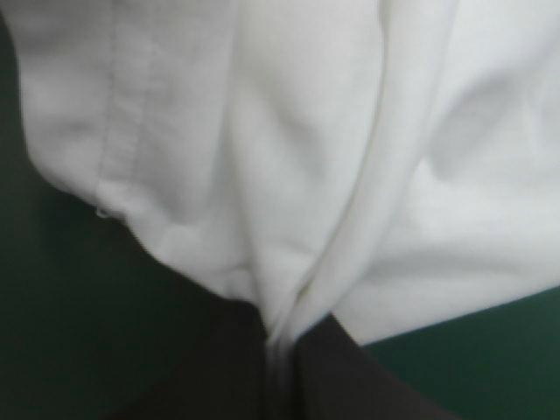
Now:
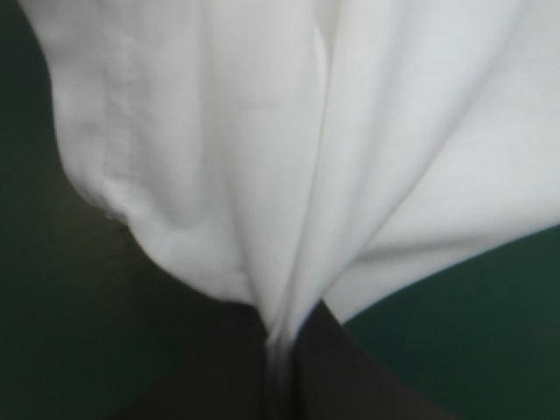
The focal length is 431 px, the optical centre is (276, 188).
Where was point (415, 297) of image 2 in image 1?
[439, 336]
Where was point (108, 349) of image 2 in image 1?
[70, 390]
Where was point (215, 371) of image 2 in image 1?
on the gripper
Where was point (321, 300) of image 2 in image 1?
on the gripper
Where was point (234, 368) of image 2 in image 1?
on the gripper
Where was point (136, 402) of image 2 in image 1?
on the gripper
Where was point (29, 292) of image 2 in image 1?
out of view
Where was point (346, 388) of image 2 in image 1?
on the gripper
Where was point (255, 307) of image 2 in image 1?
on the gripper
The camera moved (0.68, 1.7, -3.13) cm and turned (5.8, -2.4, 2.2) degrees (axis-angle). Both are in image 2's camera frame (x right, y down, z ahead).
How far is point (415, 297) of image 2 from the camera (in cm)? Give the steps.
In image 1: (439, 336)
Lens distortion: small
With the camera's turn undone = (439, 336) rotated by (-5.8, 2.4, -2.2) degrees = (474, 383)
Disparity in y = 383 - 297 = 86 px
Pixels from centre = 383 - 188 = 195 px
Depth = (focal length * move down - pixels from centre * move ahead) / disparity = (431 * 1.7 - 195 * (-3.13)) / 86 = (732.7 - (-610.35)) / 86 = 1343.05 / 86 = 15.6 cm
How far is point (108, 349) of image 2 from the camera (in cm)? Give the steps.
In image 1: (70, 390)
Lens distortion: small
With the camera's turn undone = (70, 390) rotated by (-5.8, 2.4, -2.2) degrees = (90, 449)
Disparity in y = 449 - 349 = 100 px
Pixels from centre = 449 - 188 = 261 px
Depth = (focal length * move down - pixels from centre * move ahead) / disparity = (431 * 1.7 - 261 * (-3.13)) / 100 = (732.7 - (-816.93)) / 100 = 1549.63 / 100 = 15.5 cm
